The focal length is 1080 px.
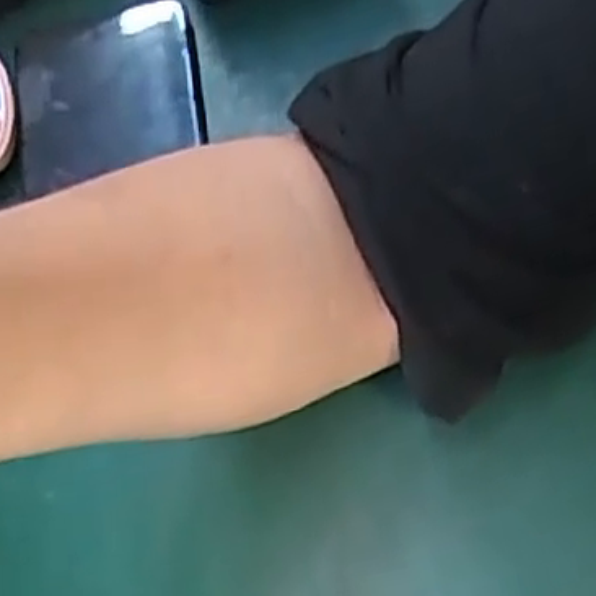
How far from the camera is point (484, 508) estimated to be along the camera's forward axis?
1.141 feet

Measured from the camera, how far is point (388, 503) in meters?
0.350

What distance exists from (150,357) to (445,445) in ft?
0.454

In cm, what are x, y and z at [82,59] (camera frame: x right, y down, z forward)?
(-8.9, -9.8, 45.5)

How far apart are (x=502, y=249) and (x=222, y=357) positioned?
0.309 ft

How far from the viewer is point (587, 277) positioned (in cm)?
32.4

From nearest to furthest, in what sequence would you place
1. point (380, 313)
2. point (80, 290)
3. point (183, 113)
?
1. point (80, 290)
2. point (380, 313)
3. point (183, 113)

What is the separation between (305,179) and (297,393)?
0.064 meters

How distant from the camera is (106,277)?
23.1cm

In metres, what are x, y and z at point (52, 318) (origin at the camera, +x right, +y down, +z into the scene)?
(-0.048, 0.004, 0.215)

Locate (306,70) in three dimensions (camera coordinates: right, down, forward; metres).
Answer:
(0.004, -0.097, 0.465)

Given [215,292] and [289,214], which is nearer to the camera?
[215,292]

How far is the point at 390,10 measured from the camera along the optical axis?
0.477 meters

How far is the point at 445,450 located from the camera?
353 millimetres

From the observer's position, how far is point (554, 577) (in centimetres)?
34.2

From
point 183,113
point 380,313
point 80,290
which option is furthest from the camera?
point 183,113

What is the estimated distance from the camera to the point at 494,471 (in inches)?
13.74

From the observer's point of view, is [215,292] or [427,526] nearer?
[215,292]

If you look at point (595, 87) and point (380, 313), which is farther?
point (380, 313)

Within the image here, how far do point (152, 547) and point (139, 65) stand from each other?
7.99 inches

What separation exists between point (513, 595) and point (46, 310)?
0.654 feet

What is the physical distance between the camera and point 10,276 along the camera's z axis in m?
0.201

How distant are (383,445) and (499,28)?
0.453 feet
